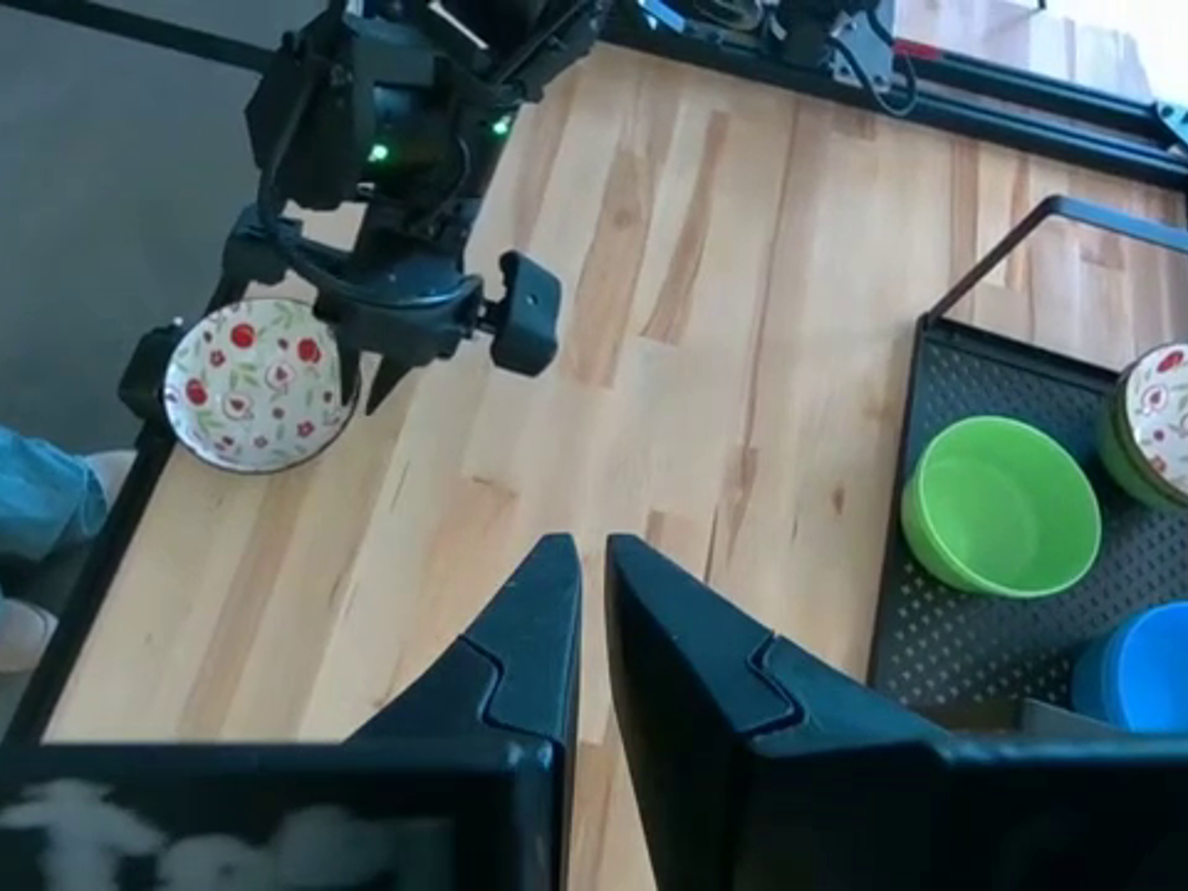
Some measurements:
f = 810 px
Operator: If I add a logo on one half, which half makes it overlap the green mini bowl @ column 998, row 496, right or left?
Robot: Right
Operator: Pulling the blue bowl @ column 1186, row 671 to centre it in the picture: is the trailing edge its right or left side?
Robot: Right
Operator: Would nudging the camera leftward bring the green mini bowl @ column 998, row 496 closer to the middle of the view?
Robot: No
